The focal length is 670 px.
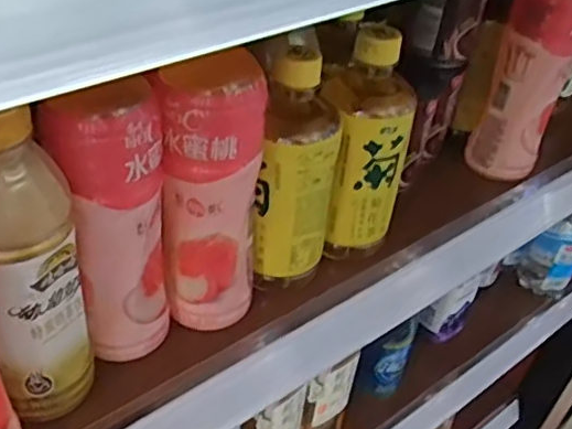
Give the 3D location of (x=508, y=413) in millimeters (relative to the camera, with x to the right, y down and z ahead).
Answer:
(392, 351, 1175)

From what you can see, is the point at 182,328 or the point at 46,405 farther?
the point at 182,328

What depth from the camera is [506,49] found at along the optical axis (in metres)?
0.610

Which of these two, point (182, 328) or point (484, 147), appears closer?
point (182, 328)

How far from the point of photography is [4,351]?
1.140 feet

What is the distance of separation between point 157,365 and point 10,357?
0.119 metres

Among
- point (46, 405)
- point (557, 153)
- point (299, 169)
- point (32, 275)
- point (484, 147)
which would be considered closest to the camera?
point (32, 275)

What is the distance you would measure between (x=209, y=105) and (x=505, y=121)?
1.141 ft

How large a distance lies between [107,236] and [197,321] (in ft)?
0.371

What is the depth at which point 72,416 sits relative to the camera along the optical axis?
1.285 feet

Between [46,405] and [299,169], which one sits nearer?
[46,405]

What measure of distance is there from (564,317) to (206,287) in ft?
2.420

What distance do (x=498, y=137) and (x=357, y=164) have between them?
0.211 meters

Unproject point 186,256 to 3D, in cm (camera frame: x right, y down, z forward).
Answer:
(-6.4, 2.7, 42.5)

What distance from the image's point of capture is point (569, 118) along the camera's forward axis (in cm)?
75.4

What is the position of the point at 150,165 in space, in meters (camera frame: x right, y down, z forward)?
(-0.073, -0.026, 0.356)

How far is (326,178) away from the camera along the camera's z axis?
45.1 cm

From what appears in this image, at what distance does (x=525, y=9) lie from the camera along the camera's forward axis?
0.575 m

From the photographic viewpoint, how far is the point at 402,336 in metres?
0.731

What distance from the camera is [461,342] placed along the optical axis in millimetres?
964

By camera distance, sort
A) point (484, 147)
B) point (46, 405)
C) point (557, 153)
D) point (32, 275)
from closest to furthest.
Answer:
point (32, 275) < point (46, 405) < point (484, 147) < point (557, 153)

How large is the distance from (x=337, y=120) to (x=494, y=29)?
0.797 ft

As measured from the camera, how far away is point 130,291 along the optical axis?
0.394m
